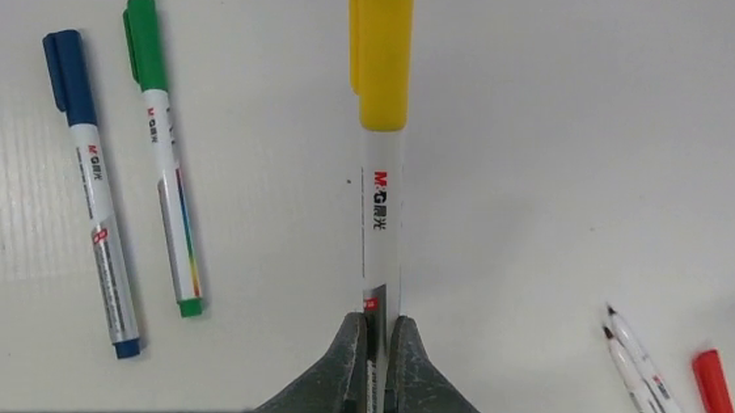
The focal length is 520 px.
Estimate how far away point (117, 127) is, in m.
0.222
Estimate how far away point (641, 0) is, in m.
0.294
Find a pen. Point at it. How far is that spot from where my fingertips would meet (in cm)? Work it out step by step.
Where the fingertips would meet: at (411, 331), depth ≈ 14.9 cm
Pen: at (63, 46), depth ≈ 21.1 cm
Ahead = object depth − fingertip depth = 21.1 − 14.9 = 6.2 cm
Right of the fingertips ≈ -14.4 cm
Down from the fingertips ≈ -11.0 cm
Total distance = √(ahead² + right² + down²) = √(6.2² + (-14.4)² + (-11.0)²) = 19.2 cm
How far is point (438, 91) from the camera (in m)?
0.260
